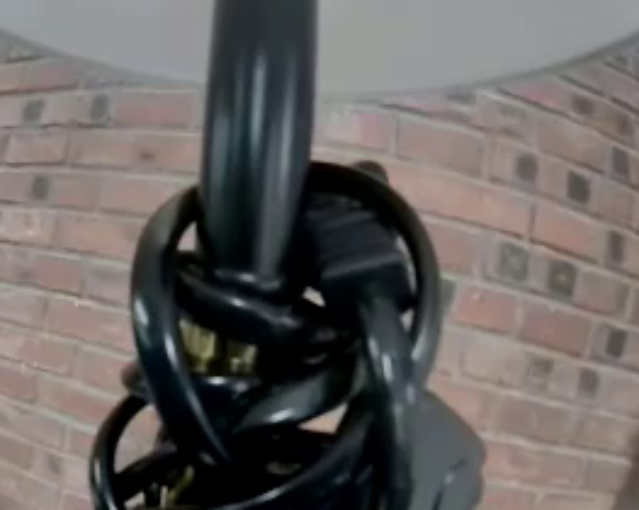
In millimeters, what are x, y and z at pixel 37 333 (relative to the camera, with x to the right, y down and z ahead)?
(-389, 100, 403)

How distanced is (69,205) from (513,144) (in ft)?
1.925

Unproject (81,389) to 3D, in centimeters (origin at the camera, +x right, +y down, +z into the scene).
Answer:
(-31.7, 17.8, 40.1)

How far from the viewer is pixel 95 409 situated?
0.400 metres

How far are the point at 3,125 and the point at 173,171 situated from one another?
310 millimetres

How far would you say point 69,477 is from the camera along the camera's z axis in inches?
15.11

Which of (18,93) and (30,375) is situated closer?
(30,375)

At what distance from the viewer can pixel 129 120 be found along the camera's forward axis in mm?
445

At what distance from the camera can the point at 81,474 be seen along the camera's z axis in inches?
15.21

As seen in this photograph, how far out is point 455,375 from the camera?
44.4 centimetres

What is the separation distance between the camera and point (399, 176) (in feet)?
1.515

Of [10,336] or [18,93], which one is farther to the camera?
[18,93]

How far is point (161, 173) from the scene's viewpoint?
441 mm

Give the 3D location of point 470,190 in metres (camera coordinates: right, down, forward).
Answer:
(0.184, -0.080, 0.467)

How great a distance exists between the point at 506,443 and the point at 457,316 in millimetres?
180

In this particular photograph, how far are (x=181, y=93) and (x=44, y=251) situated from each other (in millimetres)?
288

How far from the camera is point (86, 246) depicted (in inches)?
16.64

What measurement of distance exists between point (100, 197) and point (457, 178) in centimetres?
45.1

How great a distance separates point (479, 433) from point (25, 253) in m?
0.665

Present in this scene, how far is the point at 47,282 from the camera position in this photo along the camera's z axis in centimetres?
41.3
